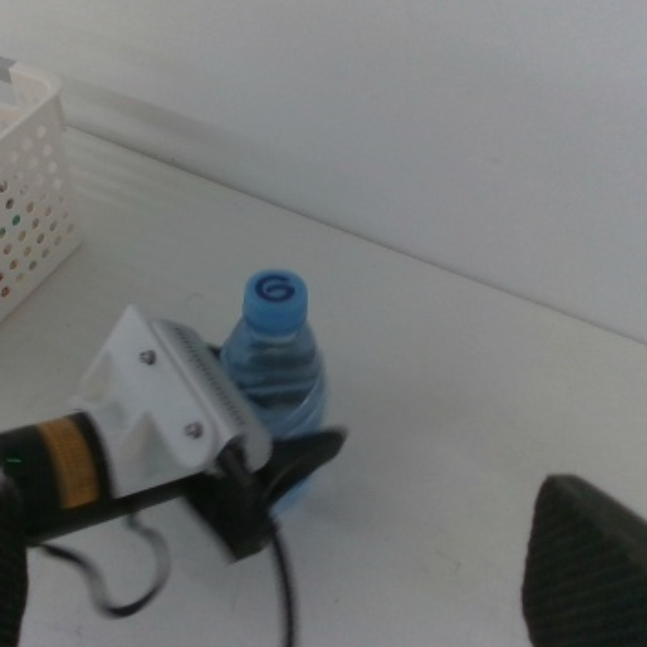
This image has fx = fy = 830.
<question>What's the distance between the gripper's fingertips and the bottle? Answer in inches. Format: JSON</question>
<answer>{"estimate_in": 12.0}</answer>
